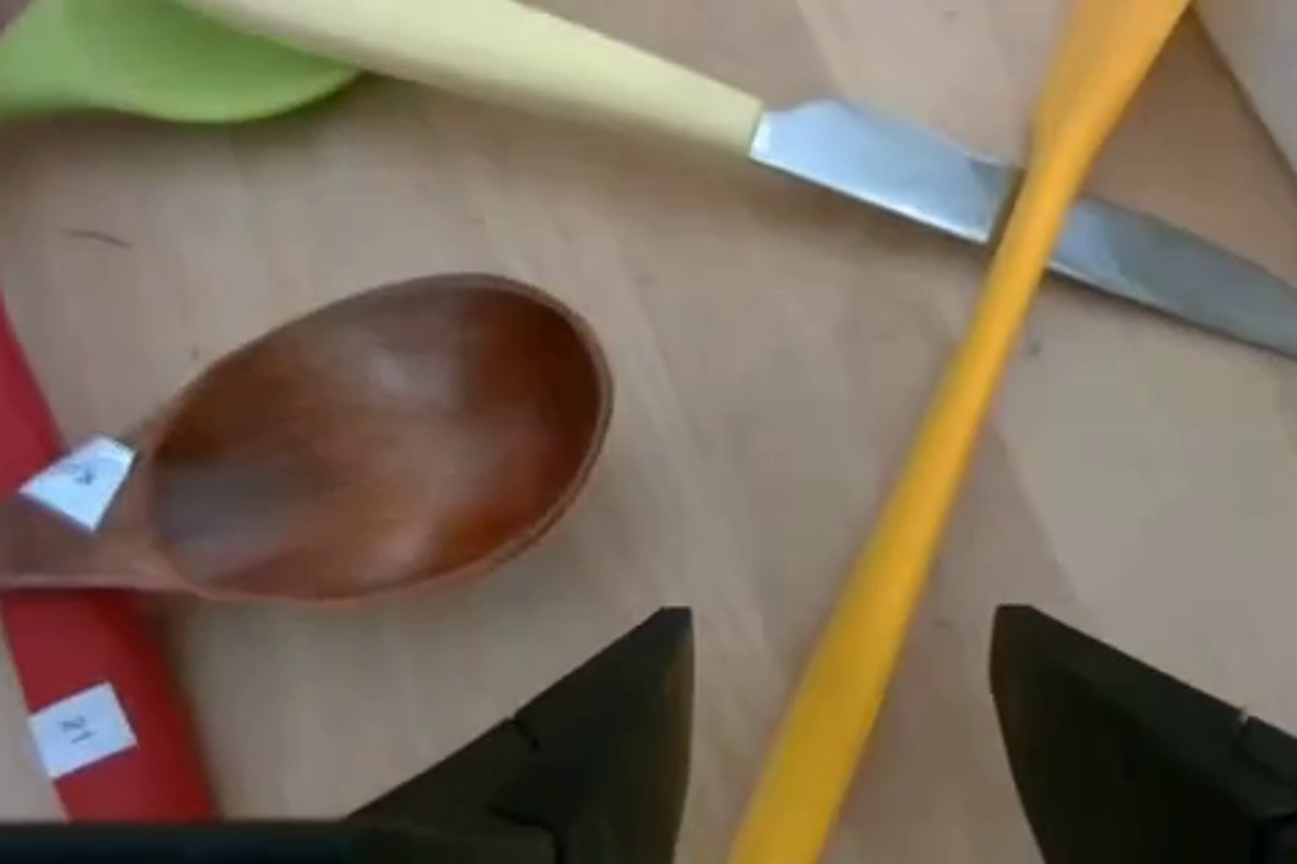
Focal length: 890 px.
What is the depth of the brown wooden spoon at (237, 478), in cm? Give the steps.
Real span ≈ 3.2 cm
Edges: (207, 367), (270, 598)
Span in the image = √((270 - 207)² + (598 - 367)²) = 239 px
Distance from the camera = focal length · real span / span in the image = 890 · 3.2 / 239 = 11.9 cm
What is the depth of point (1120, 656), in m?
0.089
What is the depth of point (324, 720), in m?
0.139
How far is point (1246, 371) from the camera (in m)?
0.152
